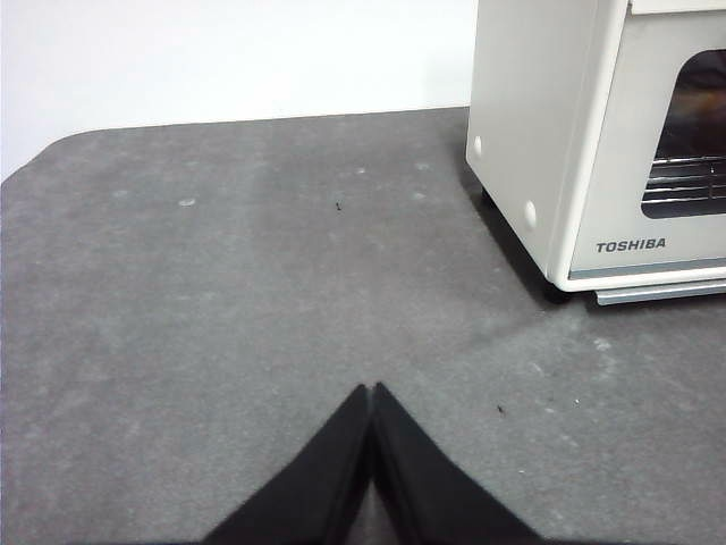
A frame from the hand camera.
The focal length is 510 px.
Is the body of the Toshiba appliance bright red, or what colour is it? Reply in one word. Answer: White
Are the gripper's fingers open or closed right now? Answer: The gripper looks closed, with its dark fingertips meeting at the bottom of the view.
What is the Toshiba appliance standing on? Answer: It is standing on a dark grey, mottled surface.
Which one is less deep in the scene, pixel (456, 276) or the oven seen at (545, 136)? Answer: oven seen at (545, 136)
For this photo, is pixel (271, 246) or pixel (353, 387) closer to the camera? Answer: pixel (353, 387)
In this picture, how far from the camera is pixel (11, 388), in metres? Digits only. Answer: 0.292
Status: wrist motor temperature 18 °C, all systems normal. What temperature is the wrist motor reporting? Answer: 18 °C
